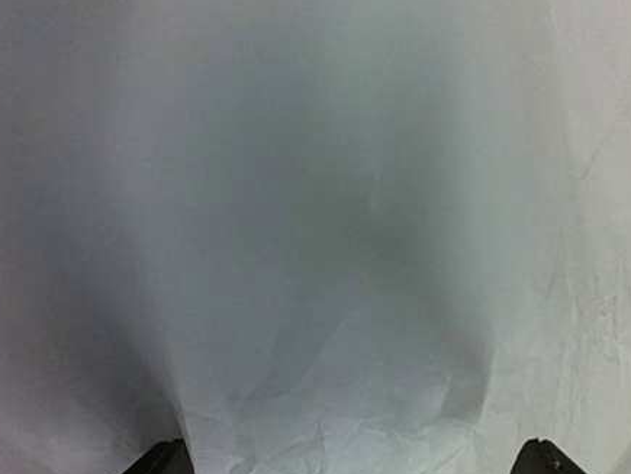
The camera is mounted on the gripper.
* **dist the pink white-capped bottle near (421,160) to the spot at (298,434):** not found
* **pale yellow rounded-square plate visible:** no
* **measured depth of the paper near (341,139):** 9.4 cm
